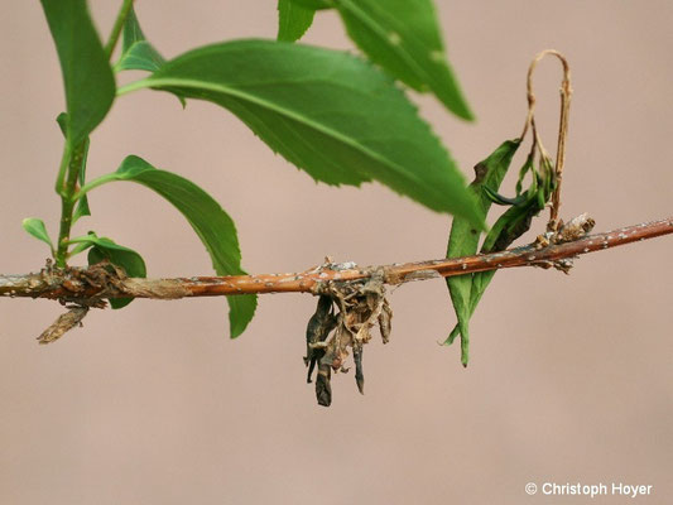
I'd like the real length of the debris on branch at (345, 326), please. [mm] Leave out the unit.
31
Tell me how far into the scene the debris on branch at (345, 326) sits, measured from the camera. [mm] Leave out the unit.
288
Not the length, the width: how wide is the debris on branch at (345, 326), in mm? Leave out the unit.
17
